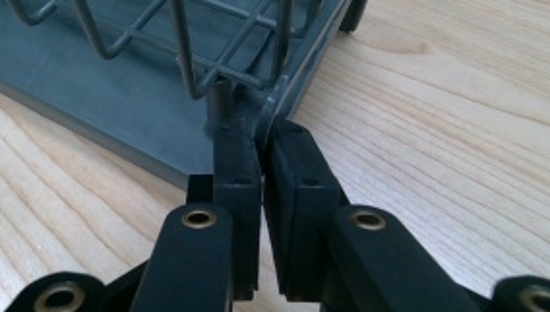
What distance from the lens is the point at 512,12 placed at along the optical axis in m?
0.19

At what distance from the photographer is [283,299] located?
0.416ft

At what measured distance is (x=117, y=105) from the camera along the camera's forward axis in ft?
0.44

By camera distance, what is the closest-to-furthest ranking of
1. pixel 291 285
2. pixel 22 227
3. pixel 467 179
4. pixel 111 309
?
pixel 111 309, pixel 291 285, pixel 22 227, pixel 467 179

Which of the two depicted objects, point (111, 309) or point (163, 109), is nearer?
point (111, 309)

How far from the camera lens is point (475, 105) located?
16.3cm

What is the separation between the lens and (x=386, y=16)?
7.14 inches

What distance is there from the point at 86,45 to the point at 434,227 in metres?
0.14

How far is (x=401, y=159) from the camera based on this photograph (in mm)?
150

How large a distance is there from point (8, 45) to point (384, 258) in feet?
0.51

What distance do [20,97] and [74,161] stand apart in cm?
3.2

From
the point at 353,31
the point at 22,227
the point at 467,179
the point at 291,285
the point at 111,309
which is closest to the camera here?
the point at 111,309

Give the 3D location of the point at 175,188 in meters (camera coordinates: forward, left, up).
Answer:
(0.131, 0.032, -0.010)

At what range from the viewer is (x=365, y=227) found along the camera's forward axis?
0.07 metres

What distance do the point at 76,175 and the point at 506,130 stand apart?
0.497ft

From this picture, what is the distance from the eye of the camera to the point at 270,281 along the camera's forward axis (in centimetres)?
12.8

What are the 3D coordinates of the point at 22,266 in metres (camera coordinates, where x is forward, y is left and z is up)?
(0.123, 0.079, -0.034)

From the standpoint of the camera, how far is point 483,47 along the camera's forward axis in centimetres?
17.6

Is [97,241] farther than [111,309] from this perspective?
Yes

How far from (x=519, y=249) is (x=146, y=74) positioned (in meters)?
0.13

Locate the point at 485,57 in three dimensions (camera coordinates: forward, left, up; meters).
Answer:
(0.174, -0.081, 0.039)
